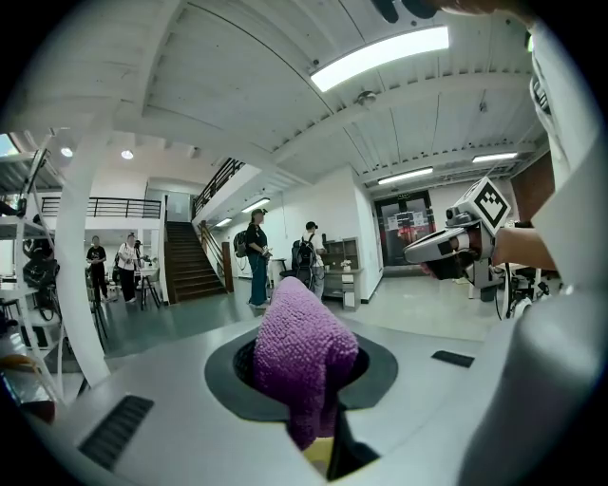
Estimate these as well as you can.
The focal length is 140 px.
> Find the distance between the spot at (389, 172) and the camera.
110.7 inches
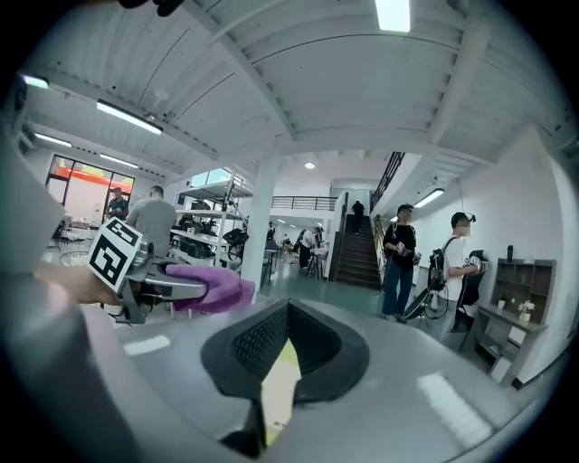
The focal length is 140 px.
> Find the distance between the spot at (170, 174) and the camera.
149.3 inches
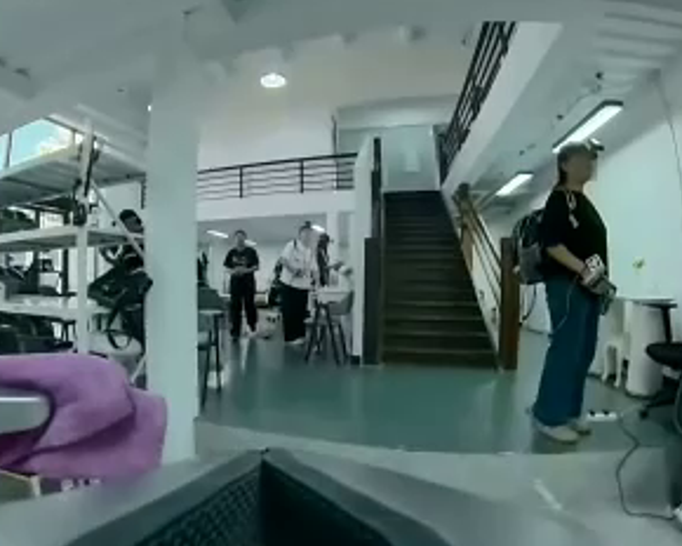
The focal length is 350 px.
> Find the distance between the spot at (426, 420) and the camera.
87.9 inches
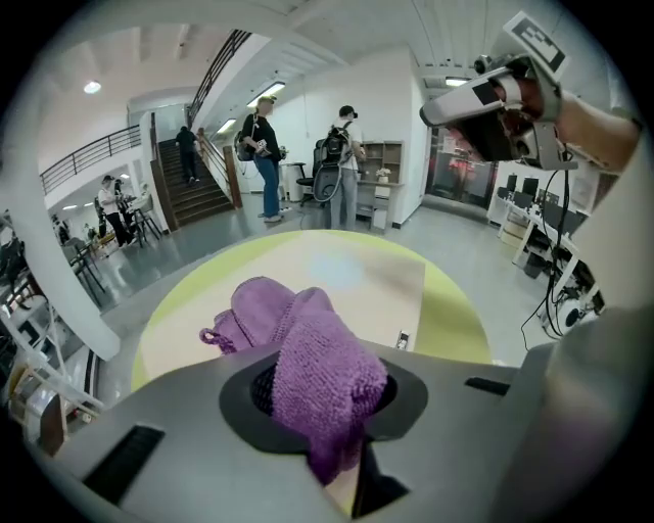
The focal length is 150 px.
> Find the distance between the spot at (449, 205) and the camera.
138.6 inches
